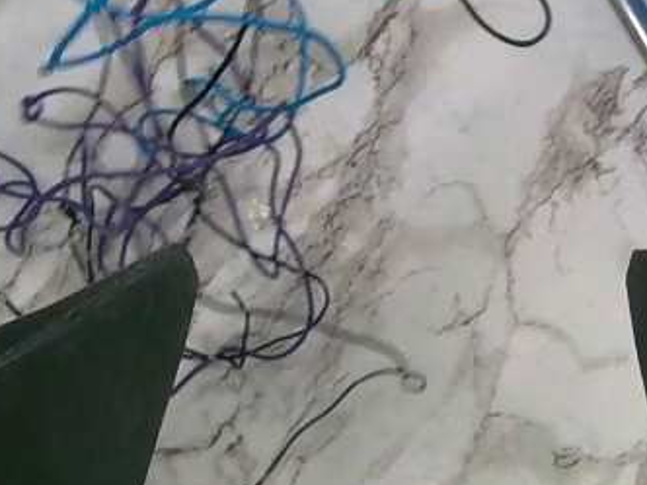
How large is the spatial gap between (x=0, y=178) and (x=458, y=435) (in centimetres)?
19.2

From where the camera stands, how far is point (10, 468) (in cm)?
9.4

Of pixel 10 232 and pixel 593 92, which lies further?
pixel 593 92

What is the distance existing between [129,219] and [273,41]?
9.9 centimetres

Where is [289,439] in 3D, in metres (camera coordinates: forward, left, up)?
(0.284, 0.011, -0.070)

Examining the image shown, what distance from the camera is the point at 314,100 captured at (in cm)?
32.7

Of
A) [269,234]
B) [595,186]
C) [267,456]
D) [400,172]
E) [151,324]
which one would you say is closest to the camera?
[151,324]

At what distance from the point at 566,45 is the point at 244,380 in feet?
0.755

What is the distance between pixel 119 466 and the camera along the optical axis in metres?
0.123

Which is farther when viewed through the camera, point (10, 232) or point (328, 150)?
point (328, 150)

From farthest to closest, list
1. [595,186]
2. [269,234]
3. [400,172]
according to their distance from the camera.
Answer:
[595,186], [400,172], [269,234]

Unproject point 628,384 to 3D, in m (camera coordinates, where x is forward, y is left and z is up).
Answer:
(0.324, -0.133, -0.063)

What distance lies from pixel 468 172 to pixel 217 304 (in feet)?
0.406

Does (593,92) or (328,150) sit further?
(593,92)

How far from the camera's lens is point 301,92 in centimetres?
32.6

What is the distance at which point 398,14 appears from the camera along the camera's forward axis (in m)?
0.352

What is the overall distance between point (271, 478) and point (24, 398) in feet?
0.638

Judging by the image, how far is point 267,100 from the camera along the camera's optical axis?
1.053 ft

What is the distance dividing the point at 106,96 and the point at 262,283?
93 mm

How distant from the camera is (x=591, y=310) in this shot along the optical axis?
33.0 centimetres

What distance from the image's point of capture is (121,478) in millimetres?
124

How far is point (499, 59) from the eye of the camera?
0.359 m

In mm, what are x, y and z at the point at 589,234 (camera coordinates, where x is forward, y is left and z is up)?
(342, -123, 3)
